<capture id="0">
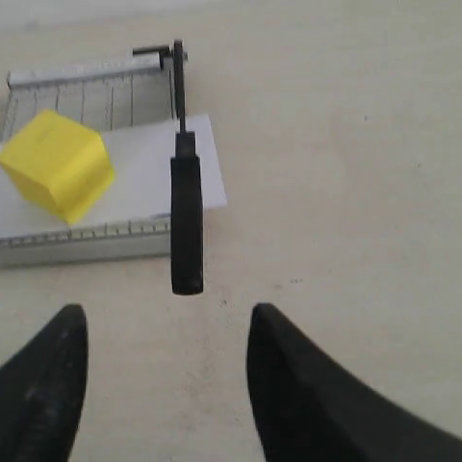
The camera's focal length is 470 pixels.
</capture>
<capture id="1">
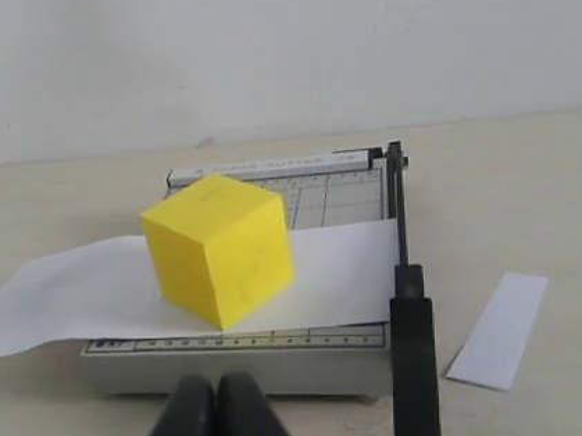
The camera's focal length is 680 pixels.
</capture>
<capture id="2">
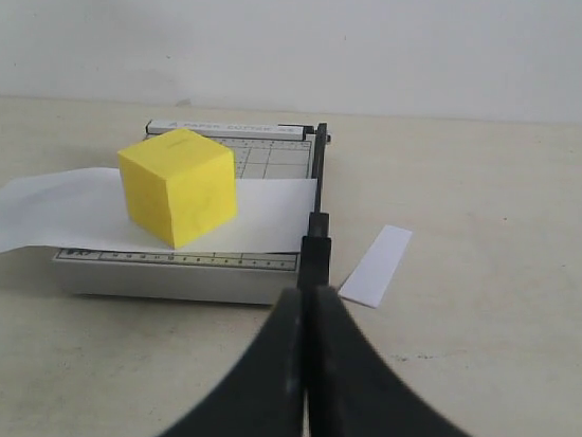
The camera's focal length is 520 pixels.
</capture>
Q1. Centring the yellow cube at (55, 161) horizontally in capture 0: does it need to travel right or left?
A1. Right

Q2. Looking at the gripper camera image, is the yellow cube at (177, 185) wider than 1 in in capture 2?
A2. Yes

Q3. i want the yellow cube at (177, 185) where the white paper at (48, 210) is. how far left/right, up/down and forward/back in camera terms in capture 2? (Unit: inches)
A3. 4.6 in to the left, then 0.8 in down, then 2.4 in forward

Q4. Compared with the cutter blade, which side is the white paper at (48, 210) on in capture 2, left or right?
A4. Left

